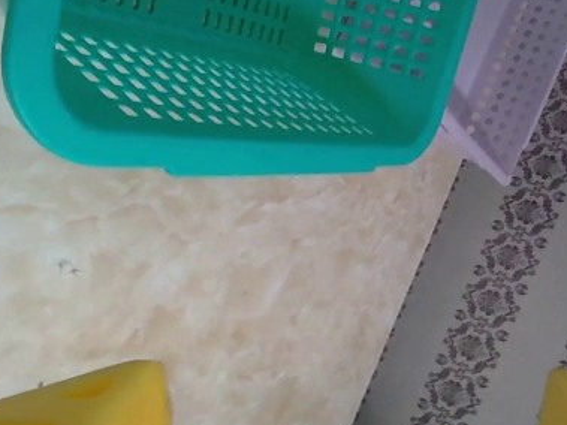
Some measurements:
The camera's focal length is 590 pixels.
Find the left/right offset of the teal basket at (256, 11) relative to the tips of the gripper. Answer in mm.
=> 60 millimetres to the left
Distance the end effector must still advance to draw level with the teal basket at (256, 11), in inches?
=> approximately 11.6 inches
